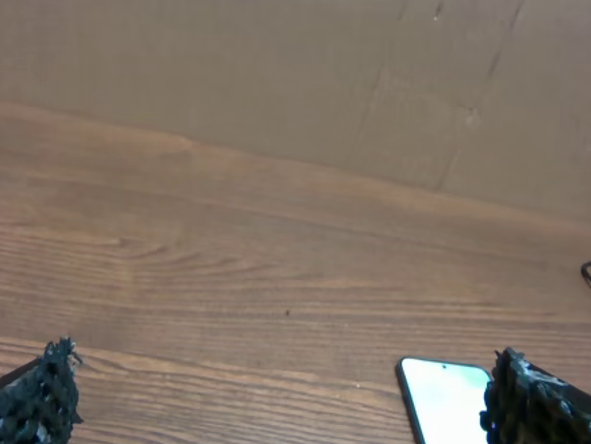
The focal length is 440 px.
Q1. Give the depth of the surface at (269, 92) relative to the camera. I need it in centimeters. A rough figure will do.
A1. The surface at (269, 92) sits about 58 cm away.

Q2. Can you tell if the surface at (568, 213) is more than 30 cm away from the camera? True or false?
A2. True.

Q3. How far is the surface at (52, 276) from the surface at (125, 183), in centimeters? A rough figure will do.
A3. roughly 16 cm

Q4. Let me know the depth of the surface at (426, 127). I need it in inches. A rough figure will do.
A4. Looks like 24 in.

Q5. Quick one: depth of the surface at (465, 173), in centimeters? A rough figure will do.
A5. Depth: 66 cm.

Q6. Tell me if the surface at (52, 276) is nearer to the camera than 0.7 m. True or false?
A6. True.

